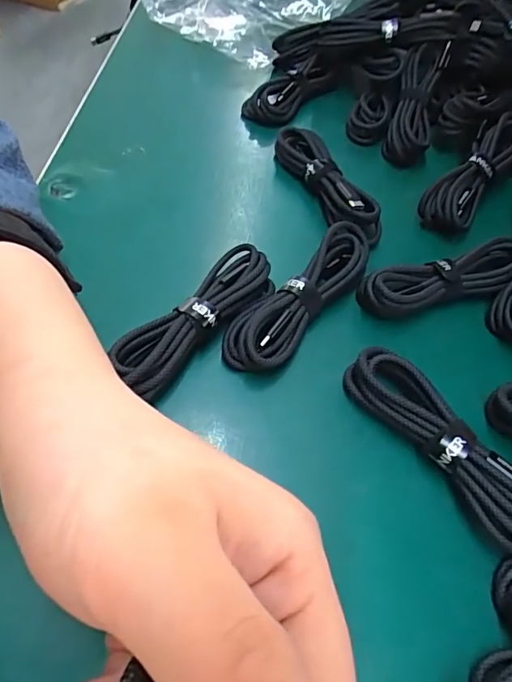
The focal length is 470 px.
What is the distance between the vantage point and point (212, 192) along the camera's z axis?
335 millimetres

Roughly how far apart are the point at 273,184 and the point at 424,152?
0.12m

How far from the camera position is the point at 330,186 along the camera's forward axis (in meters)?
0.31

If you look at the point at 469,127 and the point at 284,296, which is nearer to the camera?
the point at 284,296

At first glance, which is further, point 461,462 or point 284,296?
point 284,296

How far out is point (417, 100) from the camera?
373mm

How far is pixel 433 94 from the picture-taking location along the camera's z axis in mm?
393

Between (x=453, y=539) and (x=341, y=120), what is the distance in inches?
13.46

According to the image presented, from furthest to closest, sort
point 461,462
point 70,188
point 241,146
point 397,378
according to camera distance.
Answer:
1. point 241,146
2. point 70,188
3. point 397,378
4. point 461,462

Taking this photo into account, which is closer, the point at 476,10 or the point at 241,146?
the point at 241,146

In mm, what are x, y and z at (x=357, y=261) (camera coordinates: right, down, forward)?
(59, -46, 274)

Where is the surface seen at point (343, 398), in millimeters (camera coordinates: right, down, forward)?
(47, 31, 251)

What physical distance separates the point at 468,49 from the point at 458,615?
434 millimetres

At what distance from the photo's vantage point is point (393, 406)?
0.23m

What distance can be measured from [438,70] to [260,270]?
0.871ft

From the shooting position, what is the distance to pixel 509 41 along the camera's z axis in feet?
1.31

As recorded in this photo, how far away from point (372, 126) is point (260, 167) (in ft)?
0.33

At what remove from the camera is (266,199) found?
338 millimetres

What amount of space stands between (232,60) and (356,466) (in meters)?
0.38

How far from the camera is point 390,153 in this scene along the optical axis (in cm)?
37.0

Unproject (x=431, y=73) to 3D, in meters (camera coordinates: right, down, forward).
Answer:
(0.143, -0.218, 0.385)

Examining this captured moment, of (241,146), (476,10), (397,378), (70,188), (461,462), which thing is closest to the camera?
(461,462)

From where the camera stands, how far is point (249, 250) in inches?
10.60
